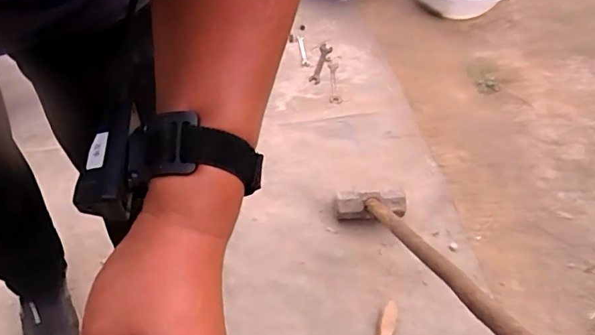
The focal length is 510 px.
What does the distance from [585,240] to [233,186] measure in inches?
42.19

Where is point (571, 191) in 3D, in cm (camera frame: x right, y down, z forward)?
(61.9, 5.4, 121.9)

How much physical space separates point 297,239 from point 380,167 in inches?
10.71

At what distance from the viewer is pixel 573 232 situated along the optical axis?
1.139m

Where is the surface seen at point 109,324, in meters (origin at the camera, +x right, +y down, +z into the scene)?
(-0.092, 0.077, 0.242)

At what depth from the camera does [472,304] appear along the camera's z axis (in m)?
0.574

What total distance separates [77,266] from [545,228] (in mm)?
1013

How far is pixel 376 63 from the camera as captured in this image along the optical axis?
1.466 m

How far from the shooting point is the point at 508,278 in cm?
104.0

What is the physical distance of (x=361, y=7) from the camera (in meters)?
1.689

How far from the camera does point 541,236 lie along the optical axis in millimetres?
1151

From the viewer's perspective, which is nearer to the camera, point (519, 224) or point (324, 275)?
point (324, 275)

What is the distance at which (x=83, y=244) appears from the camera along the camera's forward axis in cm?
105.4

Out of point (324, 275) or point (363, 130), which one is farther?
point (363, 130)

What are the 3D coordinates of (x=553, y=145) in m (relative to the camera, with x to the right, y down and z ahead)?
(0.610, -0.053, 1.283)

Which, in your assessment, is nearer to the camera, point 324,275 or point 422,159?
point 324,275

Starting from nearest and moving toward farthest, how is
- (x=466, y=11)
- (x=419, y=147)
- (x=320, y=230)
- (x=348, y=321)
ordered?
(x=348, y=321)
(x=320, y=230)
(x=419, y=147)
(x=466, y=11)

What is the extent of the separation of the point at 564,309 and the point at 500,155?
0.380 m

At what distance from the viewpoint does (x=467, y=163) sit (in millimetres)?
1267

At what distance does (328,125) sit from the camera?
1333 mm

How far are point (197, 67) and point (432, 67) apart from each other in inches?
52.42

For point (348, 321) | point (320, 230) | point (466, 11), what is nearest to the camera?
point (348, 321)

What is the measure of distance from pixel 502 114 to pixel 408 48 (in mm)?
351
